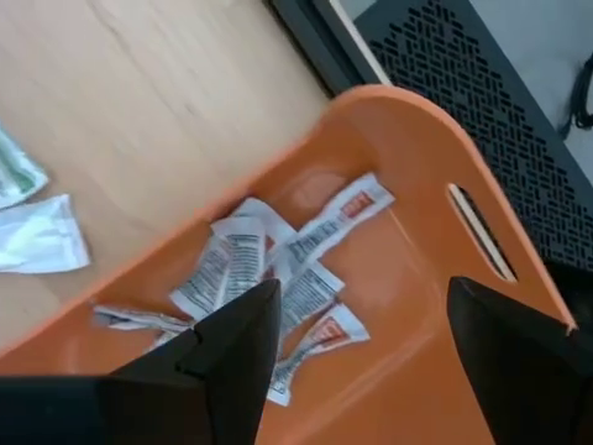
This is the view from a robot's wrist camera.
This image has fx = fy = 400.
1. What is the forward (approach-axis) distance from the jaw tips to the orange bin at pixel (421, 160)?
50 millimetres
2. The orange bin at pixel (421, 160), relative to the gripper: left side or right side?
right
